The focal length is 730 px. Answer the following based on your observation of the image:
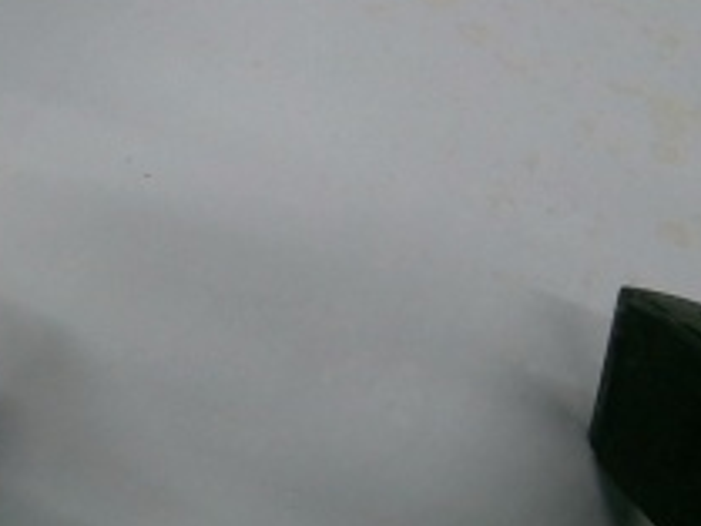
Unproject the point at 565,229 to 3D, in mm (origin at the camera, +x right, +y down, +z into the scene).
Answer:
(41, -6, 151)

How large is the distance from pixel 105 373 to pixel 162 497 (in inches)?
0.96

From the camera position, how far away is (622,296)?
0.10m

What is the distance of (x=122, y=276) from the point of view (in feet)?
0.44

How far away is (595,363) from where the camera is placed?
0.14m

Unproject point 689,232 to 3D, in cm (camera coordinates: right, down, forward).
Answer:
(6.5, -0.6, 15.5)

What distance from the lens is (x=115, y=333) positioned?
0.423 feet

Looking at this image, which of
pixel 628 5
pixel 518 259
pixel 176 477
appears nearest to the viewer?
pixel 176 477

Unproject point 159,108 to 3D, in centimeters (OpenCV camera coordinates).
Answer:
(-4.0, -3.2, 14.8)

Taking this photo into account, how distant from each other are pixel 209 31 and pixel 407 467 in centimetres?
10.0

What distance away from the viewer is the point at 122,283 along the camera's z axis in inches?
5.22

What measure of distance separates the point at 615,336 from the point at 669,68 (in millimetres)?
90

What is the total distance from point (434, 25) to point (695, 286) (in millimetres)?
76

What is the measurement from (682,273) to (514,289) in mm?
33

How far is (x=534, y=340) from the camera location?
0.462 feet

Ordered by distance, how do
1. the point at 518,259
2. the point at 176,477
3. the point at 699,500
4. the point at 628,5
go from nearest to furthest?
the point at 699,500 → the point at 176,477 → the point at 518,259 → the point at 628,5

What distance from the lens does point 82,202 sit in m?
0.14

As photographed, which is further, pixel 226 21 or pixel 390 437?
pixel 226 21

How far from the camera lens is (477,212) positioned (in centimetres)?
15.0

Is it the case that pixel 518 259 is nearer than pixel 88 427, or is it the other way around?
pixel 88 427

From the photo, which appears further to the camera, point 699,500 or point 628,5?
point 628,5

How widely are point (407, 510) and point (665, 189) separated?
0.08 metres

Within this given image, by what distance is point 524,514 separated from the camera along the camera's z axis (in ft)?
0.42
